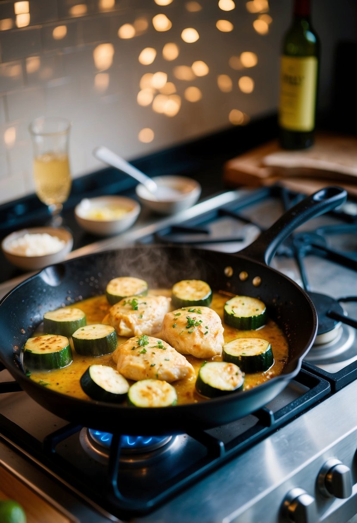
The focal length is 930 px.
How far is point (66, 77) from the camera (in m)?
1.31
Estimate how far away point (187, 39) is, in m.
1.45
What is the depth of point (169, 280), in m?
1.17
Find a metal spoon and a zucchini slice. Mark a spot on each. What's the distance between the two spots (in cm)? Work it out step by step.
Metal spoon: pixel (136, 174), depth ~ 138.0 cm
Zucchini slice: pixel (249, 354), depth ~ 97.2 cm
Gap across the image ~ 26.4 cm
Depth gap = 138.0 - 97.2 = 40.8 cm
Distance = sqrt(gap across the image**2 + depth gap**2) = sqrt(26.4**2 + 40.8**2) = 48.6 cm
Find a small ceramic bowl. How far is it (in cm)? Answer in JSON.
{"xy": [107, 214], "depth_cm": 133.7}
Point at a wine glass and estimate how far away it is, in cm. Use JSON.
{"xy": [51, 162], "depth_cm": 125.3}
